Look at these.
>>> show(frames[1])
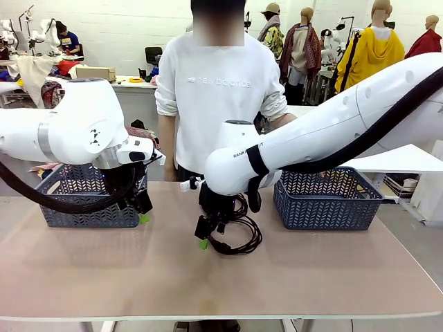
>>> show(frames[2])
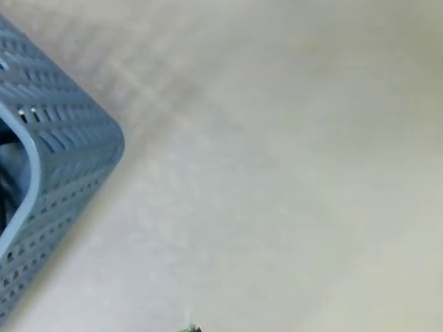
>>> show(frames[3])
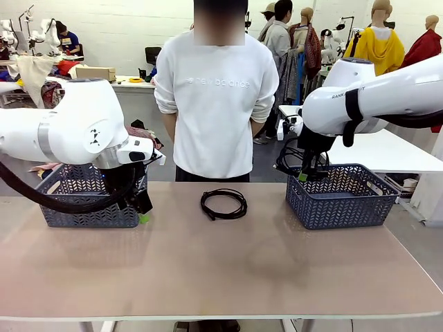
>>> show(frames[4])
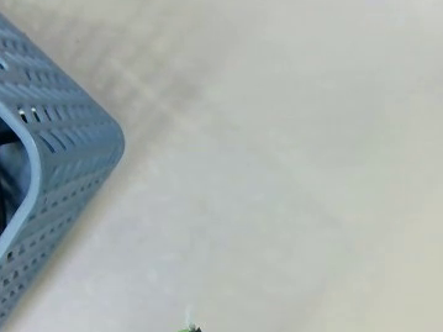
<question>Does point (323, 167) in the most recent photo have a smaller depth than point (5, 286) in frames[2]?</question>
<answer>no</answer>
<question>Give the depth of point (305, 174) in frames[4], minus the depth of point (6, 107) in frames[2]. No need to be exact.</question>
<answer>12 centimetres</answer>
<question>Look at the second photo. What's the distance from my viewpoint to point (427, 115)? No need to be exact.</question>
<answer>26 centimetres</answer>
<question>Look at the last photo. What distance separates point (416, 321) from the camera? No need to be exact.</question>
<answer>28 centimetres</answer>
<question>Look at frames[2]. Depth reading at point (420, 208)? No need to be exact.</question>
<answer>27 centimetres</answer>
